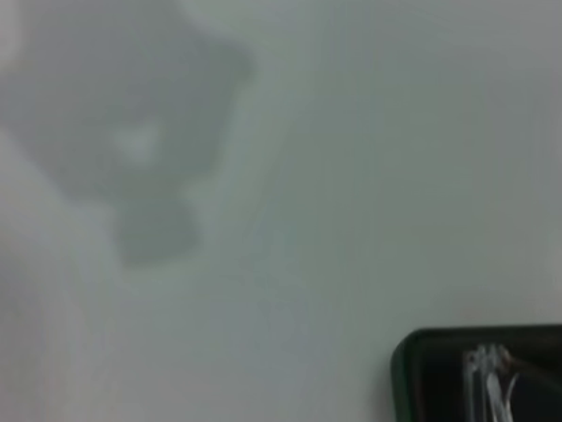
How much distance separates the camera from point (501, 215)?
0.290 meters

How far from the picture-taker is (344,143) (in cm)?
29.2

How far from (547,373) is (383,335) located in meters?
0.054

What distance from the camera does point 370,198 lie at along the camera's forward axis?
28.6cm

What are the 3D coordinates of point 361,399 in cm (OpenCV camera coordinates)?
(2.5, 6.0, 25.9)

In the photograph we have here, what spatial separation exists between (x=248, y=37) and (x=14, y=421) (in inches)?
6.01

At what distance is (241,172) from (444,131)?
0.253 feet

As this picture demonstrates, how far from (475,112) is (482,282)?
0.216 feet

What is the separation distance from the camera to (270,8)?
0.308 m

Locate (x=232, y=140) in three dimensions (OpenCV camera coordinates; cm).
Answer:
(-1.7, -2.4, 28.6)

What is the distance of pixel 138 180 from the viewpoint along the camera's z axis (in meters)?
0.275

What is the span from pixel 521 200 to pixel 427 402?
3.34 inches

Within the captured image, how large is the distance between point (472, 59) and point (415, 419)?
140 millimetres

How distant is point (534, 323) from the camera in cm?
27.9

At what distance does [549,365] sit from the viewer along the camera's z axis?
264 mm

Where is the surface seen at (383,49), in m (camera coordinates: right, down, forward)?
(0.038, -0.060, 0.309)

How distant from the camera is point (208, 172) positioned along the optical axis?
28.0cm

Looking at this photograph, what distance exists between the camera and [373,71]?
0.305 metres
